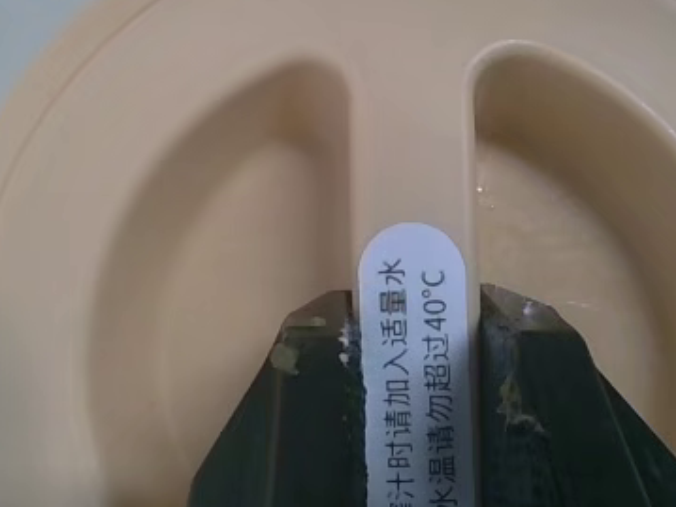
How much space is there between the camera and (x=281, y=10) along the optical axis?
10.6 centimetres

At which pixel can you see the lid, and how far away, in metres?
(644, 364), 0.109 metres

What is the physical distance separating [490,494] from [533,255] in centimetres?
4.2

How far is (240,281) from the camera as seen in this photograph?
0.376 feet

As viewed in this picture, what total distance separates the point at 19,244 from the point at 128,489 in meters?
0.037

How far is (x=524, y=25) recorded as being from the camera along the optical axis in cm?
10.4

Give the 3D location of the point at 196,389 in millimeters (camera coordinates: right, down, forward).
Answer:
(-21, 20, 112)

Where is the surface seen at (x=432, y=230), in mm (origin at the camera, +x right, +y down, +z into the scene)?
(12, -3, 93)

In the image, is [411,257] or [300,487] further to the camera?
[411,257]

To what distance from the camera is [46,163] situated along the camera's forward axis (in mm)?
105

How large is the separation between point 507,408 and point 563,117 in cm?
5.0

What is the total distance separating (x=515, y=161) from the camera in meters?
0.116

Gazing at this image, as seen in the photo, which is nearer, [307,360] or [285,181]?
[307,360]

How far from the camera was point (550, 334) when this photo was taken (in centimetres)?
8.1

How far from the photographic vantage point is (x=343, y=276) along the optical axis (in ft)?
0.350

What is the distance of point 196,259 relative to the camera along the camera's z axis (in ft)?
0.376

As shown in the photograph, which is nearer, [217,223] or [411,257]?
[411,257]

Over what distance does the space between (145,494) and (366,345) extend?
38 mm
